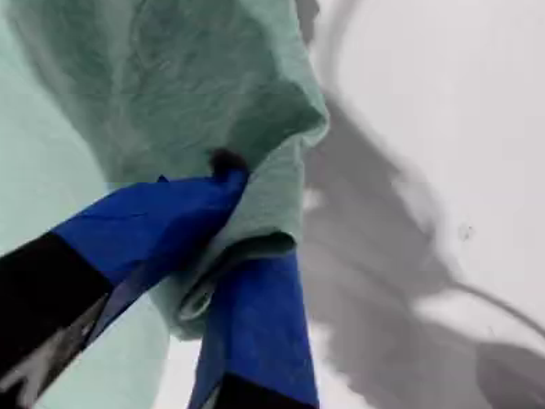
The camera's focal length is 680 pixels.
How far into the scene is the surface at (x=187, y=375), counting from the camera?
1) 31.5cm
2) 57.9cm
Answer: 1
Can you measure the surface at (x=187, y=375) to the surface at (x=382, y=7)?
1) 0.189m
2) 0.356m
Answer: 1
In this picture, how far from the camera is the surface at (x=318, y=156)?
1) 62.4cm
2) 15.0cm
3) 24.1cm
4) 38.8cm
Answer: 3
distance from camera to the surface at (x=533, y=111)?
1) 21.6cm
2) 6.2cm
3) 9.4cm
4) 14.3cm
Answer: 1
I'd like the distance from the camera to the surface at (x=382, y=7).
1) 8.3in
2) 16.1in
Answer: 1
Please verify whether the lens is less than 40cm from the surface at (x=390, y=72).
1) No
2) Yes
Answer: 2
